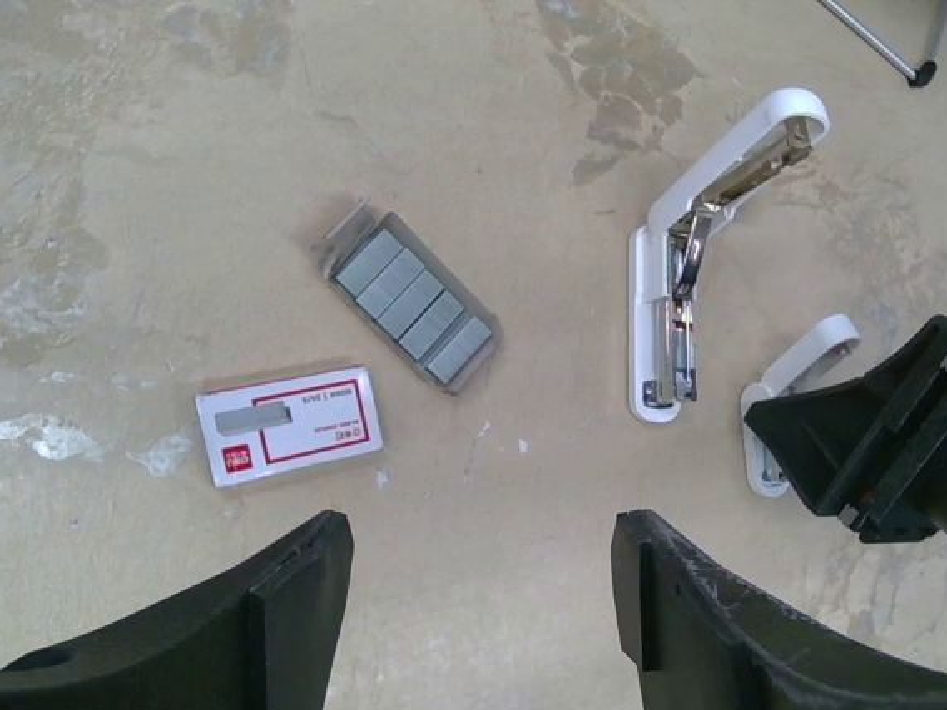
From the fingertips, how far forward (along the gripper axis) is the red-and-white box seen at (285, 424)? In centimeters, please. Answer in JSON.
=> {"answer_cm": 10.7}
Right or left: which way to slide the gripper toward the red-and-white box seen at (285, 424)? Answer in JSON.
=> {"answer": "left"}
